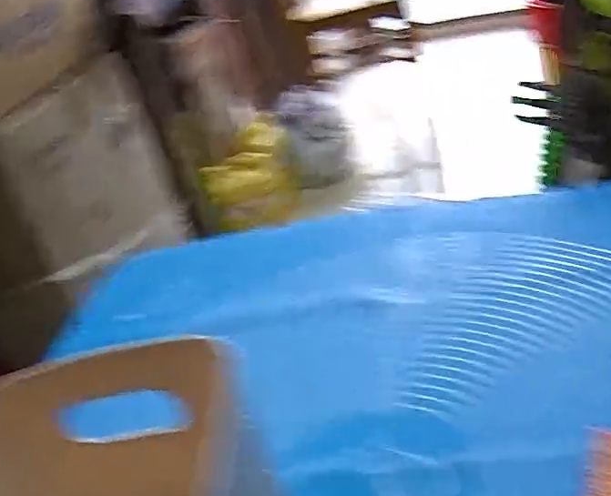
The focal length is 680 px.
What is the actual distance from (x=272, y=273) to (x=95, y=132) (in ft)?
2.26

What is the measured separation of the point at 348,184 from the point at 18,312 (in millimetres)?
1009

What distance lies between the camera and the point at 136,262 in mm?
749

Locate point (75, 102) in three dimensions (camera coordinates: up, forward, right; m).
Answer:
(0.268, 1.125, -0.398)

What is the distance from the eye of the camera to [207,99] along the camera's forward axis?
5.483ft

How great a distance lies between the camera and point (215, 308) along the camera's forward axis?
1.987 ft

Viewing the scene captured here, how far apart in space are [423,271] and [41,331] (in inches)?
32.16

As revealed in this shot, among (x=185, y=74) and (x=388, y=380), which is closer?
(x=388, y=380)

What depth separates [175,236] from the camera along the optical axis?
1357mm

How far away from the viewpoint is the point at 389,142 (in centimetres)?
204.4

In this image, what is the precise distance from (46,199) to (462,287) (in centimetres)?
75.4

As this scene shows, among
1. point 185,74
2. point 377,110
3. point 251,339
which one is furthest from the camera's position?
point 377,110

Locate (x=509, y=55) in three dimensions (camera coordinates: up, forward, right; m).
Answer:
(0.800, 2.579, 0.775)

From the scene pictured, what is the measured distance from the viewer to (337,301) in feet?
1.80

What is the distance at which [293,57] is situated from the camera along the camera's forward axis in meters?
2.08

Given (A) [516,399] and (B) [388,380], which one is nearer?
(A) [516,399]

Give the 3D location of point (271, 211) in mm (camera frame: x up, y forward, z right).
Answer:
(89, 1648, -81)

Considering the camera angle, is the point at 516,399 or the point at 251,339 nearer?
the point at 516,399

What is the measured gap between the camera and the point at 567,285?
1.567 feet

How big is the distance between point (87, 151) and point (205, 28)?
2.392ft

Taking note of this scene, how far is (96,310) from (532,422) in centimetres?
47.1

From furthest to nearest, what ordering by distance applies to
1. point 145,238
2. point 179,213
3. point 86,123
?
point 179,213 > point 145,238 > point 86,123

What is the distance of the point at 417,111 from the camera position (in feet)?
7.18
